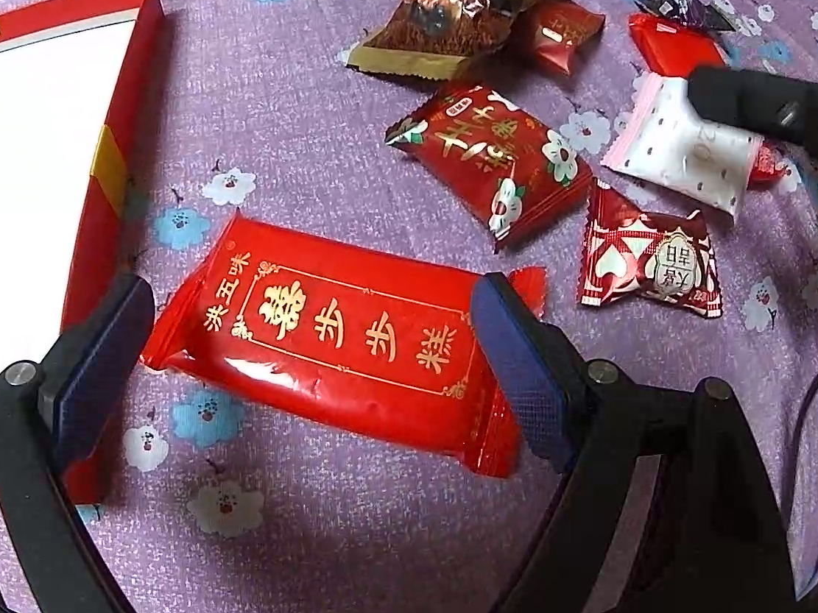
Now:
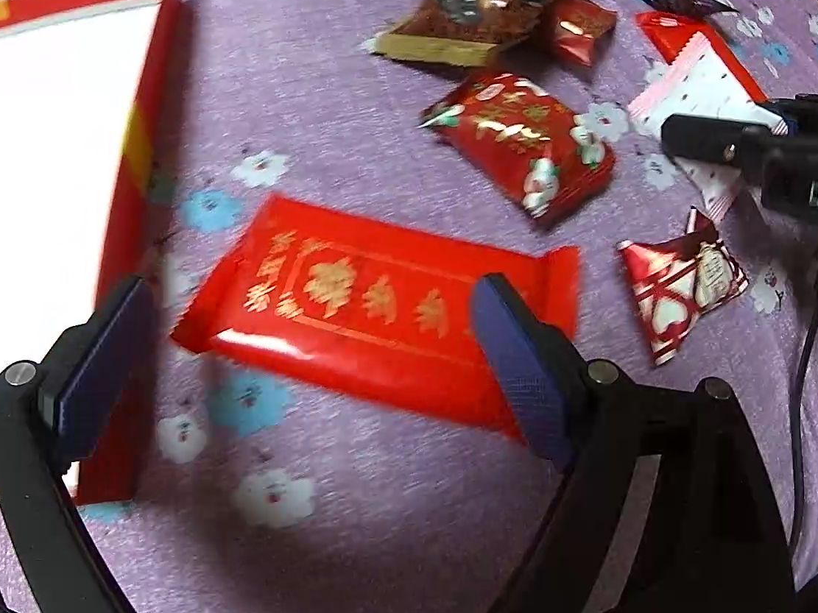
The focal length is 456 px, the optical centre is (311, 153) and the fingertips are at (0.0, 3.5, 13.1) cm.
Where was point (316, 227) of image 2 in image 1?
[274, 248]
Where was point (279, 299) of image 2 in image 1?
[235, 320]
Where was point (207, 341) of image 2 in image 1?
[164, 360]
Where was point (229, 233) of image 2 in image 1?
[196, 251]
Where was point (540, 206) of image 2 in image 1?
[501, 229]
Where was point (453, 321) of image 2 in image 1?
[403, 345]
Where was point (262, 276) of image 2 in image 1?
[220, 297]
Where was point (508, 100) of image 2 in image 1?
[478, 115]
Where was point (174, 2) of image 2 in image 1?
[154, 16]
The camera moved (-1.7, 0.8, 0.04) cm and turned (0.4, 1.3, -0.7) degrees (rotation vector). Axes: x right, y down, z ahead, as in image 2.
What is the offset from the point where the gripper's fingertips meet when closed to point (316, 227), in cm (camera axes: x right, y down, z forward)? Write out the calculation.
In image 1: (274, 248)
Lens distortion: small
With the camera's turn undone = (274, 248) rotated by (-0.4, -1.3, 0.7) degrees = (262, 251)
Disparity in x = 262 - 316 = -54 px
Pixels from centre = 262 - 311 = -49 px
Depth = (focal length · move right - pixels from centre · move ahead) / disparity = (456 · (-1.7) - (-49) · 0.04) / (-54) = (-775.2 - (-1.96)) / (-54) = -773.24 / (-54) = 14.3 cm
Right of the camera = (x - centre x) · depth / focal length = (316 - 311) · 14.3 / 456 = 0.2 cm
Down from the camera = (y - centre y) · depth / focal length = (227 - 153) · 14.3 / 456 = 2.3 cm
Offset = (right, down, depth) - fingertips = (0.2, 2.3, 14.3) - (0.0, 3.5, 13.1) = (0.2, -1.2, 1.2) cm
Between the fingers? no
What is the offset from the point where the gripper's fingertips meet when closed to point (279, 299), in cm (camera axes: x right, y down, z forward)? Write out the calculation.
In image 1: (235, 320)
Lens distortion: small
With the camera's turn undone = (235, 320) rotated by (-0.4, -1.3, 0.7) degrees = (222, 323)
Disparity in x = 222 - 279 = -57 px
Pixels from centre = 222 - 311 = -89 px
Depth = (focal length · move right - pixels from centre · move ahead) / disparity = (456 · (-1.7) - (-89) · 0.04) / (-57) = (-775.2 - (-3.56)) / (-57) = -771.64 / (-57) = 13.5 cm
Right of the camera ≈ -1.0 cm
Down from the camera ≈ 4.5 cm
Offset = (right, down, depth) - fingertips = (-1.0, 4.5, 13.5) - (0.0, 3.5, 13.1) = (-1.0, 1.0, 0.4) cm
Between the fingers? maybe
